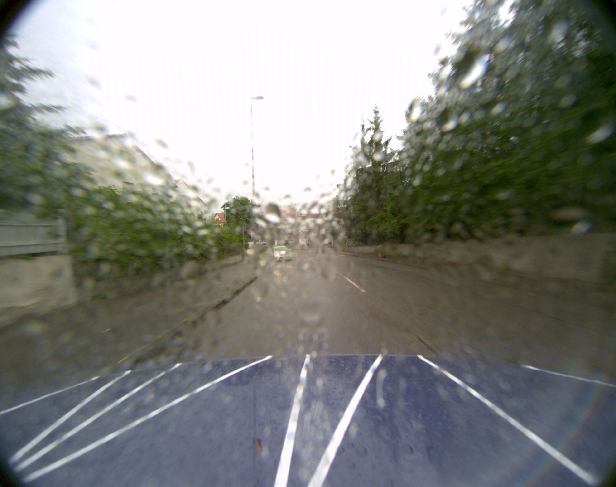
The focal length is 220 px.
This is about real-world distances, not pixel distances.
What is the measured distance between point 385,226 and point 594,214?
11.7 m

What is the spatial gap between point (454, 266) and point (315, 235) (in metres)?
41.8

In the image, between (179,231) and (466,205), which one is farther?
(179,231)

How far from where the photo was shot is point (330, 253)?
88.7 feet

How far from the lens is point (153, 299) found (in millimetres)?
6307

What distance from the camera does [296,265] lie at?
54.5ft

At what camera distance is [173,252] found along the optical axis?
853cm

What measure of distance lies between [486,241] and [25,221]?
47.1 feet

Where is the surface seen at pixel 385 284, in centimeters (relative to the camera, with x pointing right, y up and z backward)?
(284, -143, -804)

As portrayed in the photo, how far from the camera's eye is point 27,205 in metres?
4.59

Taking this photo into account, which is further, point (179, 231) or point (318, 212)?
point (318, 212)

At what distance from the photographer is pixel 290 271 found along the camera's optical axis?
1342 centimetres

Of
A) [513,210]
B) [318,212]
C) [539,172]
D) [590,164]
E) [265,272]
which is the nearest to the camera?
[590,164]

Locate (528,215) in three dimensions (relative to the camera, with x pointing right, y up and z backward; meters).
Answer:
(7.58, 1.06, -7.48)

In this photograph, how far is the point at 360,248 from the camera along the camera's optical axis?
23924 millimetres

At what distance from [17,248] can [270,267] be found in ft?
40.9

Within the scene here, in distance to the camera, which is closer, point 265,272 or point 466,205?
point 466,205

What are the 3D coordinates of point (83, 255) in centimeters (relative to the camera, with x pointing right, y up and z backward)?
(-570, -23, -546)

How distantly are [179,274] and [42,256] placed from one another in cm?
496

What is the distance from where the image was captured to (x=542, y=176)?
529cm

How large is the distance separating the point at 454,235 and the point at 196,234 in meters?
13.6

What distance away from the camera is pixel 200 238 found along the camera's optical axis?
1033 centimetres

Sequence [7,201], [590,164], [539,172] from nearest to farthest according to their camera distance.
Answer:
[7,201] → [590,164] → [539,172]
